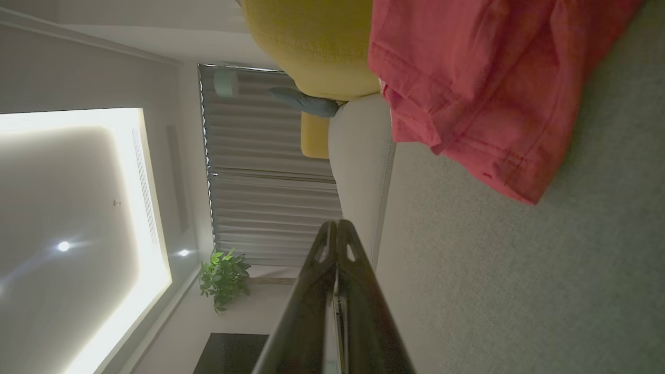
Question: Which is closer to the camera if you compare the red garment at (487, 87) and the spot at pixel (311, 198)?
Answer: the red garment at (487, 87)

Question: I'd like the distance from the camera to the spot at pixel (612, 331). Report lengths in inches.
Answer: 4 in

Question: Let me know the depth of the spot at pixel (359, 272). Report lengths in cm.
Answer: 8 cm

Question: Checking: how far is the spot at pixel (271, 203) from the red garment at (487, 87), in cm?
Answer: 404 cm

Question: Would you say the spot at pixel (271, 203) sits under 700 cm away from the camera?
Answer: yes

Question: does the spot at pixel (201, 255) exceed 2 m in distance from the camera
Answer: yes

